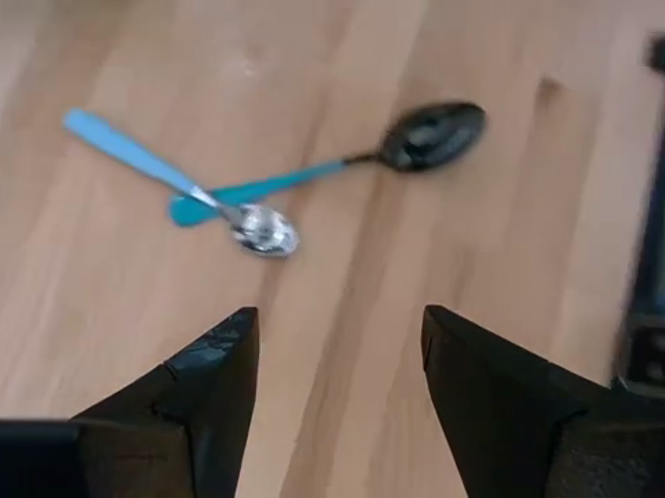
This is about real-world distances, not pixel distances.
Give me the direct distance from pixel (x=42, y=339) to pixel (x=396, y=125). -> roughly 25.0 centimetres
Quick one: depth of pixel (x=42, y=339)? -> roughly 24.4 centimetres
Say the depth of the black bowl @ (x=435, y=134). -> roughly 28.2 centimetres
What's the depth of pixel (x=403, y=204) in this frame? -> roughly 29.4 centimetres
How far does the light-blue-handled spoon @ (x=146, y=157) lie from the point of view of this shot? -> roughly 26.6 centimetres
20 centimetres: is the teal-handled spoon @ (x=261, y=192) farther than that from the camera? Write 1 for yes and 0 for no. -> 1
